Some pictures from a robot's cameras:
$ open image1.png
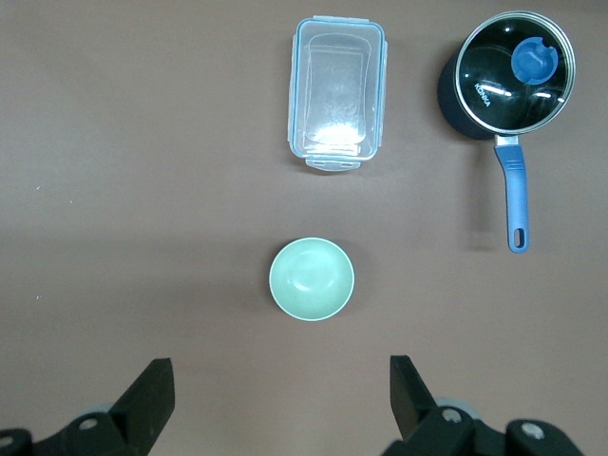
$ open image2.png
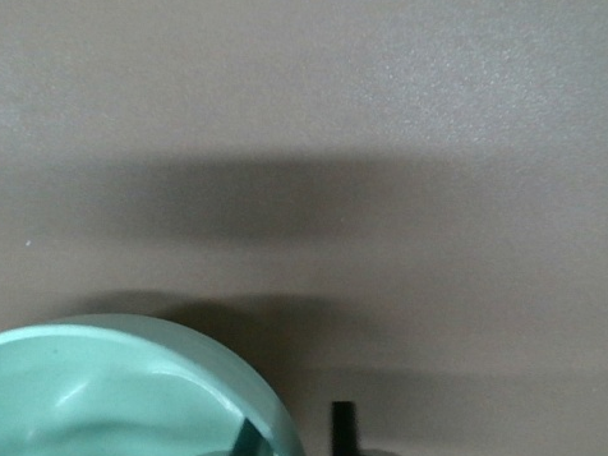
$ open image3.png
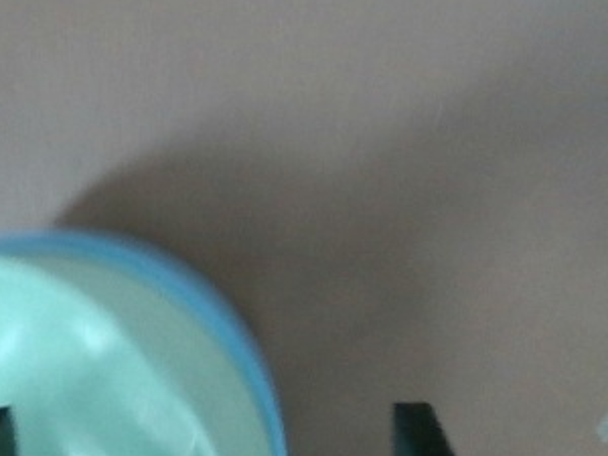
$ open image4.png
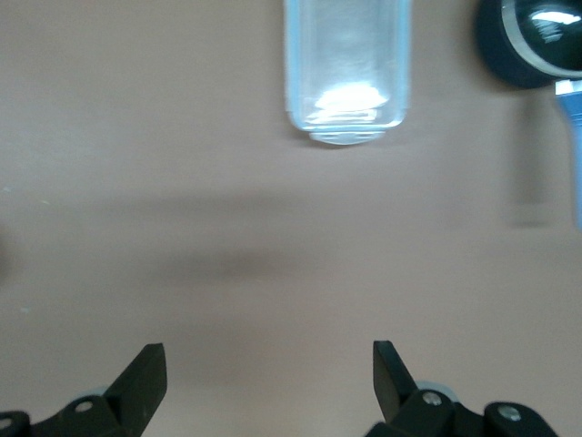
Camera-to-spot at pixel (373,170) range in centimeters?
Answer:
49.1 centimeters
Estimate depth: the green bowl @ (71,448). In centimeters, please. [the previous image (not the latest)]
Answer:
23.4 centimeters
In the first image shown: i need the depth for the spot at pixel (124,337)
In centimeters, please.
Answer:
63.9 centimeters
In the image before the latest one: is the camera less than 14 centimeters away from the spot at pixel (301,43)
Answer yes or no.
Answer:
no
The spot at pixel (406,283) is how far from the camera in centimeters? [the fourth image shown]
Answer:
51.6 centimeters
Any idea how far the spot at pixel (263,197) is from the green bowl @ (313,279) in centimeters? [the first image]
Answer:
16.4 centimeters
